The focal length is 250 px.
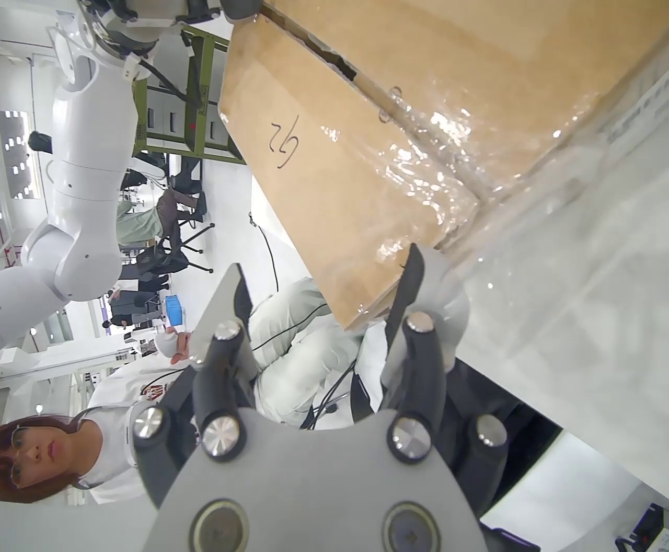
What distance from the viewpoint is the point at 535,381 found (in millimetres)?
217

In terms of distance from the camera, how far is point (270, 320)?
79.4 cm

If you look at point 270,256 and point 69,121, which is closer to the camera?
point 69,121

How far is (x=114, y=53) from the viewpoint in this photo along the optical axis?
23.2 centimetres

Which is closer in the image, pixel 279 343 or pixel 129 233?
pixel 279 343

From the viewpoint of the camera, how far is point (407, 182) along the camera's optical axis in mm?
125

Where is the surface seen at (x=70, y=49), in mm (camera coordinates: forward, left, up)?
(239, 283, 235)

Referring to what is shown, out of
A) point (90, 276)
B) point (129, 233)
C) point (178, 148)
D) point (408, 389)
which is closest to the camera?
point (408, 389)

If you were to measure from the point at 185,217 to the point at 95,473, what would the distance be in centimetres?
239.7

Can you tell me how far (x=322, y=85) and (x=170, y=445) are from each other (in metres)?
0.197

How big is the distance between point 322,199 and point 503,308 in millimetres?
206

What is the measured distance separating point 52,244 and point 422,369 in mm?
507

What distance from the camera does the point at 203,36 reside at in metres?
1.168

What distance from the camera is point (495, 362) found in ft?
0.799

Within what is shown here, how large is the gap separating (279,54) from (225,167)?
2305 mm

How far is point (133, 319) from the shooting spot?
4.031 meters

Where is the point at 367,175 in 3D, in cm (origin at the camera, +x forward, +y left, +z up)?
(14.2, -2.3, 4.9)

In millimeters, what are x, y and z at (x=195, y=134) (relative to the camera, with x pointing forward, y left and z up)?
(1442, 775, 751)

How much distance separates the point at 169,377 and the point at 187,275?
302.6cm

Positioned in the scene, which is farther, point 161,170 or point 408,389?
point 161,170

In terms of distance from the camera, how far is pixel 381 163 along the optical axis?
0.134 m

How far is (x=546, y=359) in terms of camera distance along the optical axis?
0.684ft

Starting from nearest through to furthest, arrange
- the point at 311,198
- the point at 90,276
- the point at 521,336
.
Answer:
1. the point at 311,198
2. the point at 521,336
3. the point at 90,276
